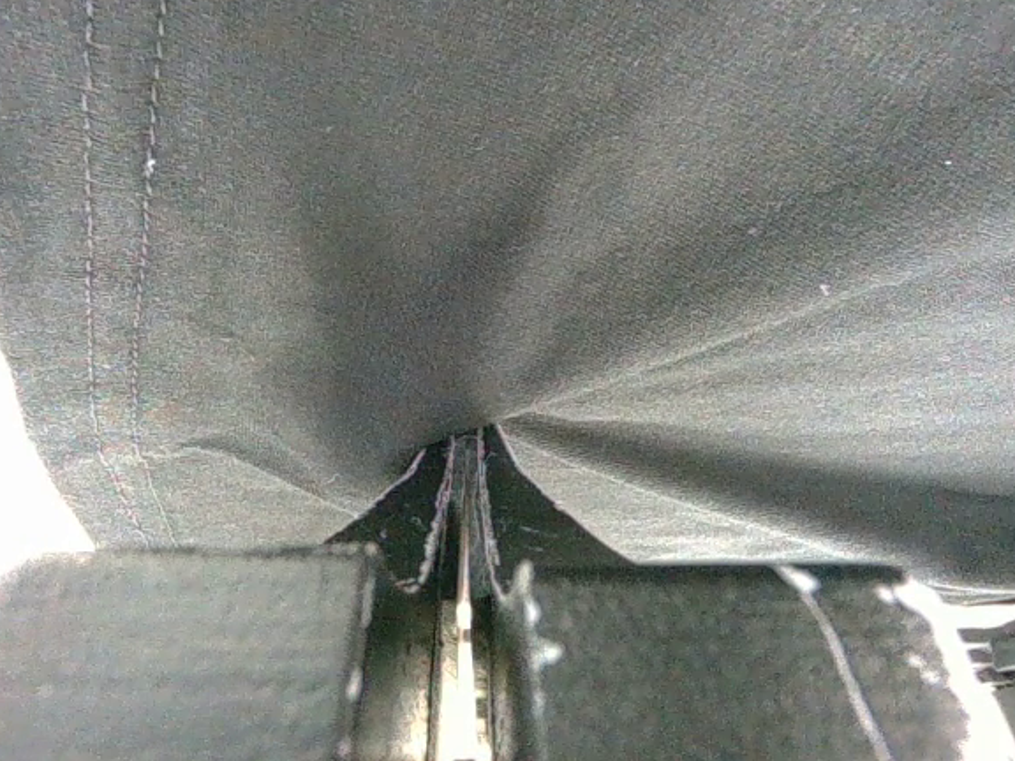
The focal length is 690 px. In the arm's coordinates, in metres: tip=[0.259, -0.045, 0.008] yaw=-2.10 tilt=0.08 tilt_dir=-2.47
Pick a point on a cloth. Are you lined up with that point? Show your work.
Cloth: pixel (658, 198)
Where the gripper would land: (465, 429)
Offset right in the picture ~ 0.030 m
Offset up in the picture ~ 0.062 m
Picture right, in the arm's axes = (cos(yaw), sin(yaw)) = (cos(-2.10), sin(-2.10)) = (-0.505, -0.863)
Picture up, in the arm's axes = (-sin(yaw), cos(yaw)) = (0.863, -0.505)
Move = offset right * picture right + offset up * picture up = 0.030 * (-0.505, -0.863) + 0.062 * (0.863, -0.505) = (0.038, -0.057) m
Goal = tip + move = (0.259, -0.045) + (0.038, -0.057) = (0.297, -0.102) m
Length of the move = sqrt(0.038**2 + (-0.057)**2) = 0.069 m
Lined up (within 0.02 m)? 0.069 >= 0.02, so no
